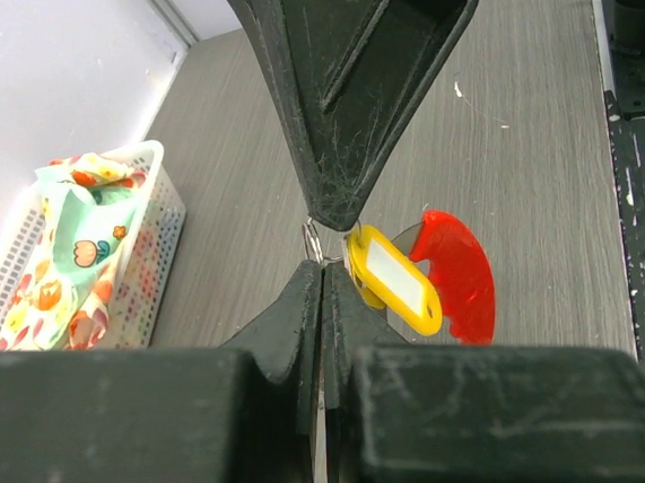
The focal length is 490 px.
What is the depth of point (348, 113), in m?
0.143
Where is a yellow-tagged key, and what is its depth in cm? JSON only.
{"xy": [393, 284], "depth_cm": 15.4}
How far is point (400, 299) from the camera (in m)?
0.154
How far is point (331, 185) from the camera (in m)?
0.142
